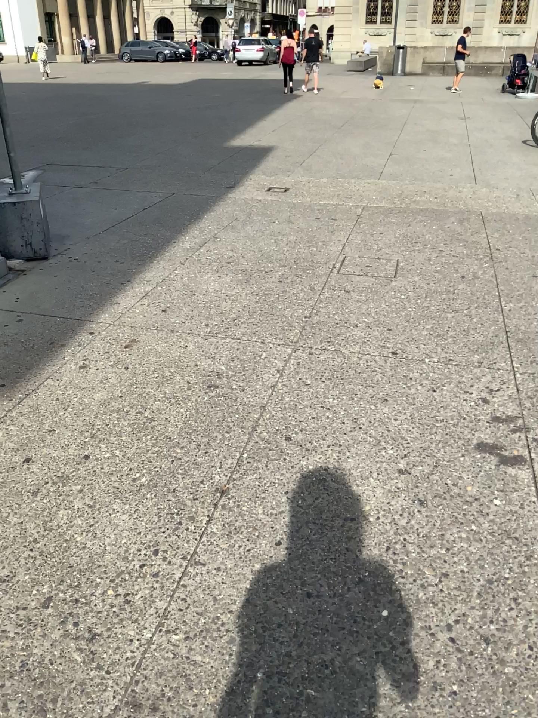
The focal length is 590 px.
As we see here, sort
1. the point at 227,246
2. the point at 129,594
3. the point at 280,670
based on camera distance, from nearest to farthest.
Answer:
the point at 280,670 < the point at 129,594 < the point at 227,246

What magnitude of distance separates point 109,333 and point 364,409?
155 centimetres

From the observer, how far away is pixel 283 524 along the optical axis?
2076 mm

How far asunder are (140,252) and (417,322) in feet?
7.37

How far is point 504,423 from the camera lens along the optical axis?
2.57 m

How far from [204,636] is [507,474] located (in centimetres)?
129

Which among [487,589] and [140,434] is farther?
[140,434]

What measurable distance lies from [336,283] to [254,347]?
1079 mm

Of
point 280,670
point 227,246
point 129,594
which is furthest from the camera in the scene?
point 227,246

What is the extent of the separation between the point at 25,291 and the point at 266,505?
2.60 metres

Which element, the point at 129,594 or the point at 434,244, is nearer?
the point at 129,594

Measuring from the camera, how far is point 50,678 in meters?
1.58

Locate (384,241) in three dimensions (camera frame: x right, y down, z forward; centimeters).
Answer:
(93, -88, 478)

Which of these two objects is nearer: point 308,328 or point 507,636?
point 507,636

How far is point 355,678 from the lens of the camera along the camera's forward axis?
1.57m

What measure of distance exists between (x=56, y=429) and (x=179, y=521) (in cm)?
82

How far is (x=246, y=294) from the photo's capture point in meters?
3.87

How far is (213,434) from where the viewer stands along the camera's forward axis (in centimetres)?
253

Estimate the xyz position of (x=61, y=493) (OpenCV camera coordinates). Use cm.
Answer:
(-77, 53, 221)

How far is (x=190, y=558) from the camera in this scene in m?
1.94

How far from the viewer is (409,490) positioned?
2211mm

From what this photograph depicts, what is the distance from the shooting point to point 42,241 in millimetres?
4441

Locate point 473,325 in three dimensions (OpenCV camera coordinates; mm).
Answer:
(1191, -149, 3443)
